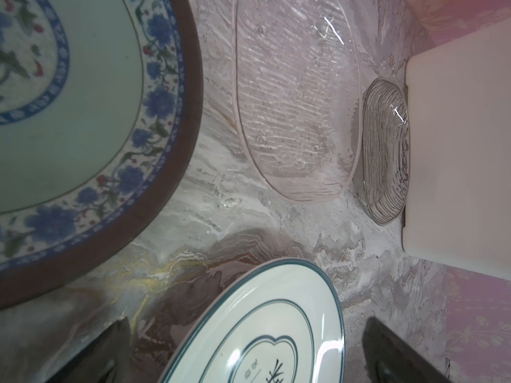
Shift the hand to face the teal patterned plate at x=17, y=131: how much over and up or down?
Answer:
left 7.7 cm, then up 6.9 cm
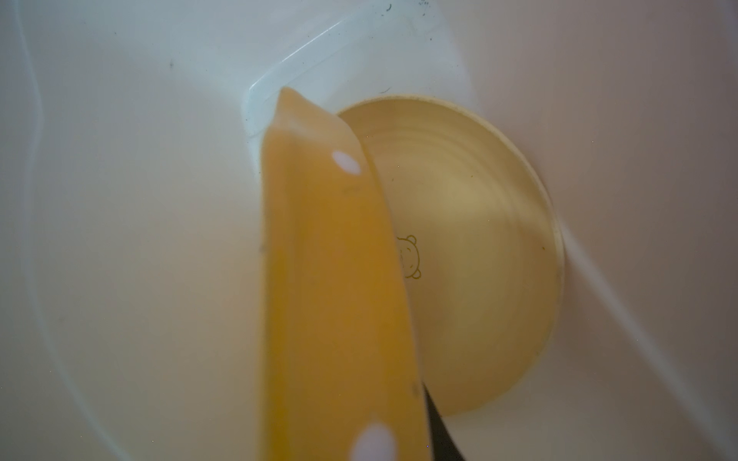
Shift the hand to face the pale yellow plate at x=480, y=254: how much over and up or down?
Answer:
right 6.4 cm, then up 0.6 cm
